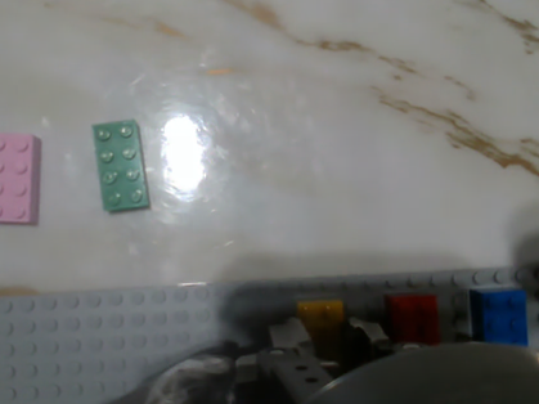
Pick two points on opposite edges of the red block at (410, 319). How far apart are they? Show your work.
Physical size ≈ 1.8 cm
Opposite edges: (387, 319), (438, 319)
Apparent size = 438 − 387 = 51 px
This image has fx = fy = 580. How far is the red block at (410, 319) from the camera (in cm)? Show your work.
Distance from the camera = focal length × physical size / apparent size = 580 × 1.8 / 51 = 20.5 cm
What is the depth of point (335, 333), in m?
0.208
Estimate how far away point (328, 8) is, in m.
0.224
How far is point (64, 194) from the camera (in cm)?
21.9
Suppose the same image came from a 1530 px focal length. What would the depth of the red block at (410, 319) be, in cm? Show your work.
Distance from the camera = focal length × physical size / apparent size = 1530 × 1.8 / 51 = 54.0 cm
